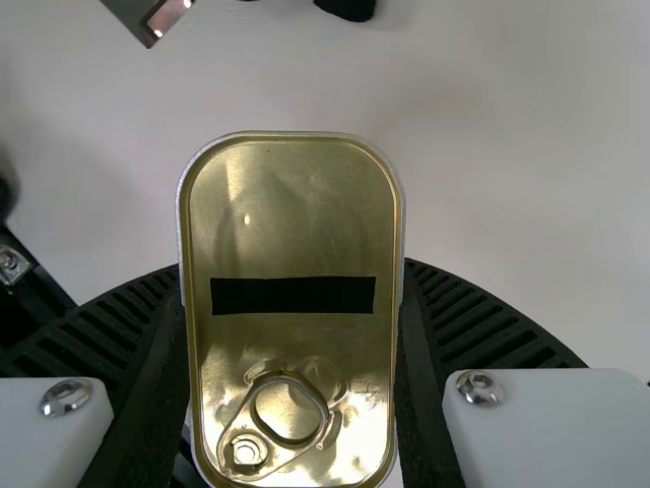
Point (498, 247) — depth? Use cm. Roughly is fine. 25
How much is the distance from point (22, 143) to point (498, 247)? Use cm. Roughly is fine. 34
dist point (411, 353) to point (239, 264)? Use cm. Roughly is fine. 5
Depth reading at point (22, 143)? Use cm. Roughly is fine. 28
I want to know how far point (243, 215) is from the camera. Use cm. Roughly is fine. 10
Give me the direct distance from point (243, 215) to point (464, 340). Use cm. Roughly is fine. 6
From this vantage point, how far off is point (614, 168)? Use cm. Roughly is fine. 25
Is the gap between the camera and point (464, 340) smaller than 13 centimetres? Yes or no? yes
